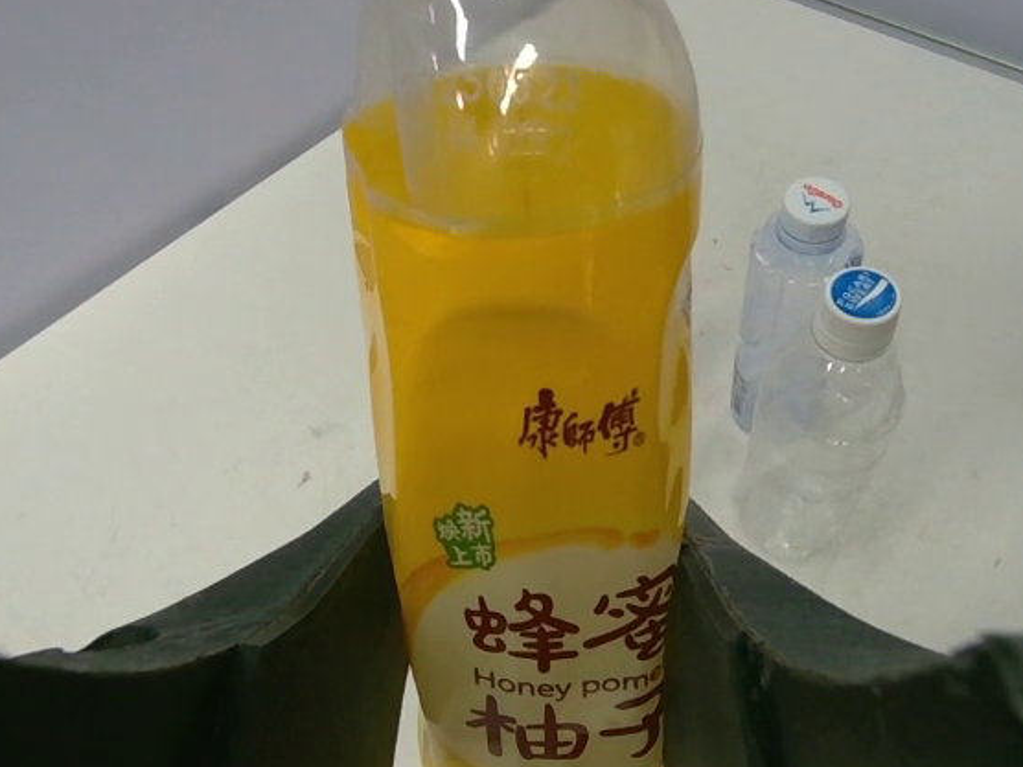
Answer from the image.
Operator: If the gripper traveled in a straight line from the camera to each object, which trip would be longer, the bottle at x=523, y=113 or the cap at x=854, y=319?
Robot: The cap
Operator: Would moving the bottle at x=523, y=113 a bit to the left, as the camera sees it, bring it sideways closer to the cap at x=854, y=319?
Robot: No
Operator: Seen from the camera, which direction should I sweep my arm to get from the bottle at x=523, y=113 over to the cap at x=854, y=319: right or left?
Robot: Right
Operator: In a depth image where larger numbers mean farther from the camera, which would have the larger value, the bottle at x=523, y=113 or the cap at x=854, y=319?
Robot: The cap
